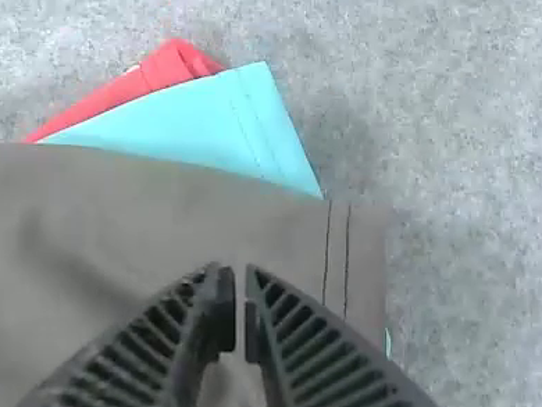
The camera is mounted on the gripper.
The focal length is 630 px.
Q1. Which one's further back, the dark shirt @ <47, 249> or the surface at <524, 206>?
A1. surface at <524, 206>

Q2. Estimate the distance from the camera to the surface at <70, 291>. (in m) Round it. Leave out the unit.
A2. 0.17

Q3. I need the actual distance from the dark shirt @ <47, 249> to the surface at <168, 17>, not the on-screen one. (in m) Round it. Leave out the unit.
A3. 0.15

